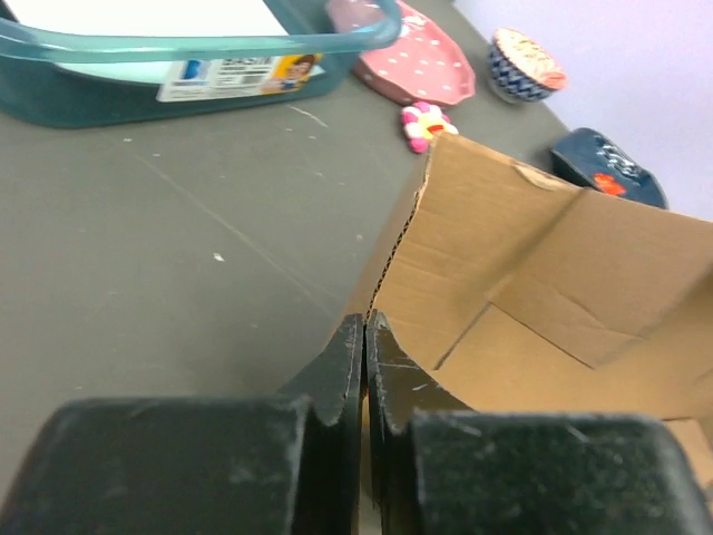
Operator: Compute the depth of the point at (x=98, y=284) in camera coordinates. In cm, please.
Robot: 24.1 cm
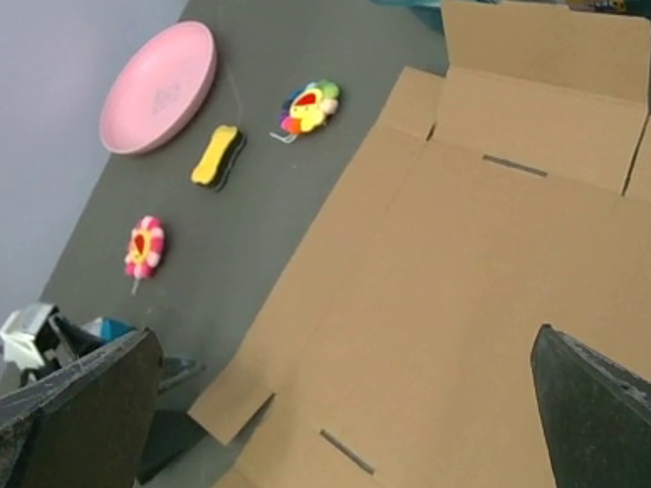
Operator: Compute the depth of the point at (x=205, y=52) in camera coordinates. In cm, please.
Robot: 83.3 cm
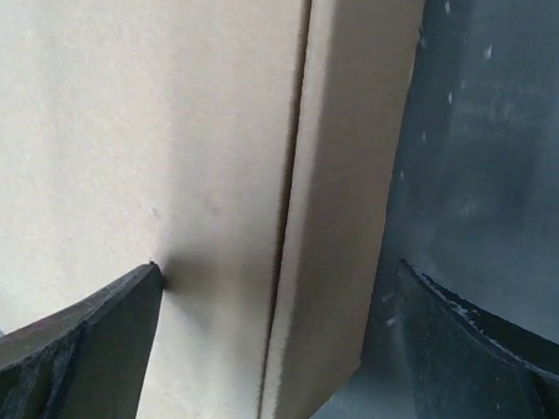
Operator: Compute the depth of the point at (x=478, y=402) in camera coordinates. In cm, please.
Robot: 8.7 cm
